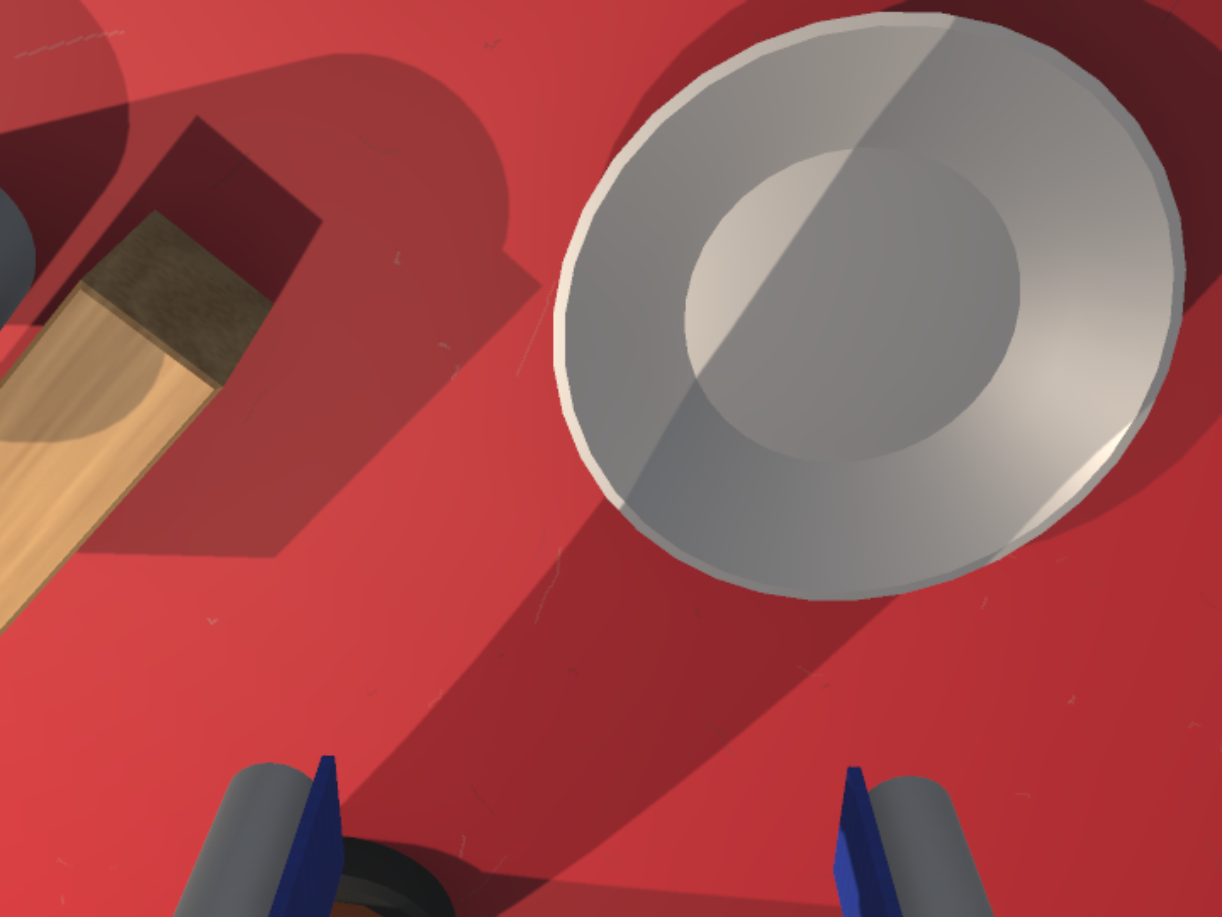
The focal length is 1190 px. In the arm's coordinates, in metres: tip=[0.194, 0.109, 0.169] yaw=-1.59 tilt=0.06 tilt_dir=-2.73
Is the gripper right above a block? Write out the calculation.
Block: at (111, 393)
Spot straight below the gripper: (585, 245)
Gap right in the picture: about -0.110 m
Gap up in the picture: about -0.026 m
Picture right, in the arm's axes = (cos(yaw), sin(yaw)) = (cos(-1.59), sin(-1.59)) = (-0.019, -1.000)
Picture up, in the arm's axes = (-sin(yaw), cos(yaw)) = (1.000, -0.019)
Move = gap right * picture right + gap up * picture up = -0.110 * (-0.019, -1.000) + (-0.026) * (1.000, -0.019) = (-0.024, 0.110) m
Goal = tip + move = (0.194, 0.109) + (-0.024, 0.110) = (0.170, 0.219) m
Distance to move = sqrt((-0.024)^2 + 0.110^2) = 0.113 m
Lined up (within 0.02 m)? 0.113 >= 0.02, so no
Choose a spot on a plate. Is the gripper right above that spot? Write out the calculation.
Plate: at (869, 306)
Spot straight below the gripper: (585, 245)
Gap right in the picture: about 0.077 m
Gap up in the picture: about -0.023 m
Picture right, in the arm's axes = (cos(yaw), sin(yaw)) = (cos(-1.59), sin(-1.59)) = (-0.019, -1.000)
Picture up, in the arm's axes = (-sin(yaw), cos(yaw)) = (1.000, -0.019)
Move = gap right * picture right + gap up * picture up = 0.077 * (-0.019, -1.000) + (-0.023) * (1.000, -0.019) = (-0.024, -0.077) m
Goal = tip + move = (0.194, 0.109) + (-0.024, -0.077) = (0.170, 0.032) m
Distance to move = sqrt((-0.024)^2 + (-0.077)^2) = 0.081 m
Lined up (within 0.02 m)? 0.081 >= 0.02, so no
